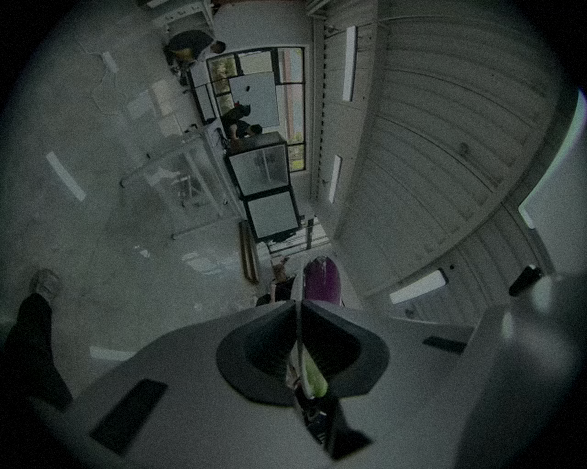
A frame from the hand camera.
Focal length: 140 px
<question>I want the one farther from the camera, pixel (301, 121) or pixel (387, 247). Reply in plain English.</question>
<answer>Of pixel (301, 121) and pixel (387, 247), the one with the larger depth is pixel (301, 121).</answer>
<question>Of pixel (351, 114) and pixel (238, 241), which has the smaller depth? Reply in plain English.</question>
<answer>In the depth comparison of pixel (351, 114) and pixel (238, 241), the closer one is pixel (351, 114).</answer>
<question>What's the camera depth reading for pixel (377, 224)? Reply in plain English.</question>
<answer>The camera is separated from pixel (377, 224) by 222 cm.</answer>
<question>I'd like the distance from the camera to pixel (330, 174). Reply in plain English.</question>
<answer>Pixel (330, 174) sits 330 cm from the camera.</answer>
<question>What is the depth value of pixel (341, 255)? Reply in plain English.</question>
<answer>The picture puts pixel (341, 255) at a depth of 368 cm.</answer>
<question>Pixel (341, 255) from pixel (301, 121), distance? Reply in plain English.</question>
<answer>As the crow flies, pixel (341, 255) to pixel (301, 121) is 365 cm.</answer>
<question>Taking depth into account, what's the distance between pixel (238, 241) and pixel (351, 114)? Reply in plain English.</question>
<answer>The distance separating pixel (238, 241) and pixel (351, 114) is roughly 347 cm.</answer>
